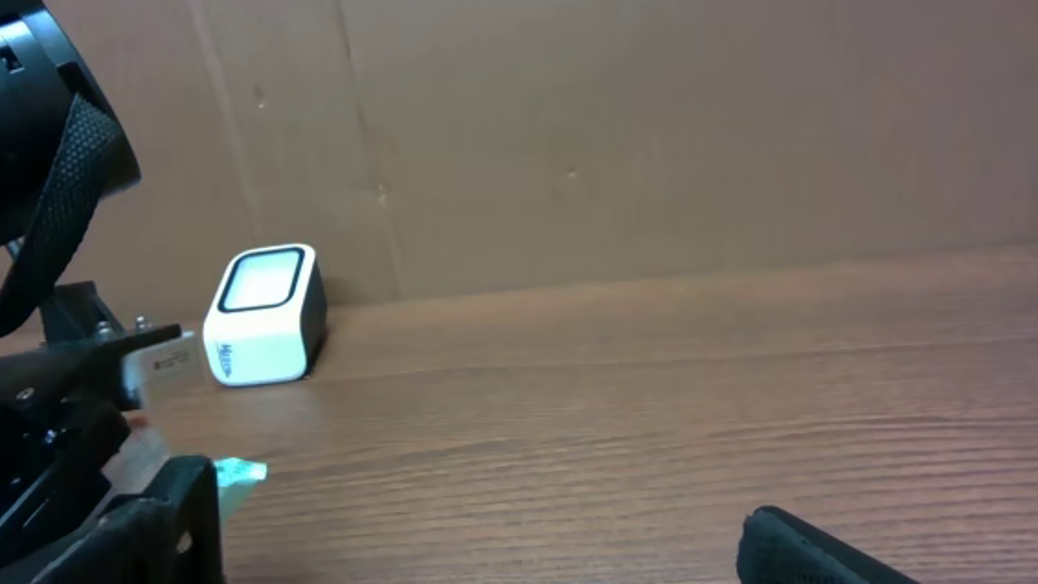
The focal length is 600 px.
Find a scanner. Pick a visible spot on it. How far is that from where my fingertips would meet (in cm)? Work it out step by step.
Where the fingertips would meet: at (456, 534), depth ≈ 9.5 cm
Scanner: at (267, 318), depth ≈ 51.0 cm
Forward = object depth - fingertip depth = 51.0 - 9.5 = 41.5 cm
Right of the fingertips ≈ -16.2 cm
Down from the fingertips ≈ -3.2 cm
Total distance = √(forward² + right² + down²) = √(41.5² + (-16.2)² + (-3.2)²) = 44.7 cm
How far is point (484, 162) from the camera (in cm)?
58.2
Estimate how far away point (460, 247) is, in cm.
62.3
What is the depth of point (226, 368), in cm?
52.1
